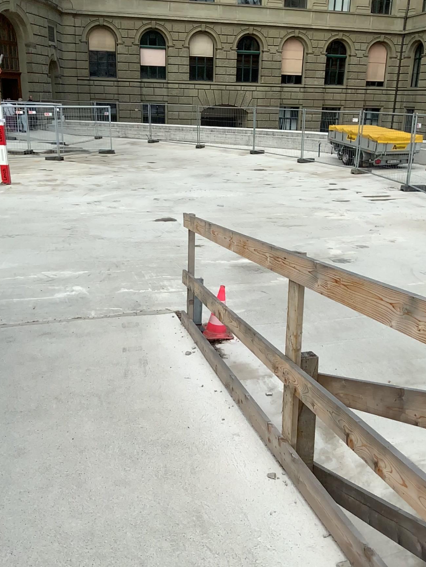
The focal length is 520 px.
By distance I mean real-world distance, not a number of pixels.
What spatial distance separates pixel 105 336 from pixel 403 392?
3.10 meters

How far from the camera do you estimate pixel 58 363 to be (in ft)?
13.0

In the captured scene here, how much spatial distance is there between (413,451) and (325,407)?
179 centimetres

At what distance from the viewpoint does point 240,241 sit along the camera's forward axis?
3.02 metres

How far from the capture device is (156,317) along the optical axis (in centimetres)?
500

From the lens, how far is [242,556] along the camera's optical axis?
2.01 metres

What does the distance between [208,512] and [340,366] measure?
2.48 m

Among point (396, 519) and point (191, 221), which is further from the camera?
point (191, 221)

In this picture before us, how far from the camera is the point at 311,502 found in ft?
7.21

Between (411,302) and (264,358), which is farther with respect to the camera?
(264,358)

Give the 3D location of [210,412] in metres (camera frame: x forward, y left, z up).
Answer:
(3.18, 0.01, -0.78)

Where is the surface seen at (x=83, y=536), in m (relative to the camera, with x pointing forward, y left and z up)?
(2.13, 0.52, -1.02)

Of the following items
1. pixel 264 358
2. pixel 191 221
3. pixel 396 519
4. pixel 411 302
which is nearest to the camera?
pixel 411 302

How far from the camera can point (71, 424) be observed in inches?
120

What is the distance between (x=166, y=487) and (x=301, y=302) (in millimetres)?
1063

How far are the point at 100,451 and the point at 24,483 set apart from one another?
40 centimetres

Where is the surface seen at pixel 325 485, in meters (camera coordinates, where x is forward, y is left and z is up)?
(2.27, -0.49, -0.88)

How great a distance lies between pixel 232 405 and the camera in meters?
3.25

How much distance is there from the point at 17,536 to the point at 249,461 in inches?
43.6

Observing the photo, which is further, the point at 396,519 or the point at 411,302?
the point at 396,519

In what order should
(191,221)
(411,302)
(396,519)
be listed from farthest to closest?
1. (191,221)
2. (396,519)
3. (411,302)

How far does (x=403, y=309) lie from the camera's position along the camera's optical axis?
154 centimetres

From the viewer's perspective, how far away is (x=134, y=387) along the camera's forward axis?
352 centimetres
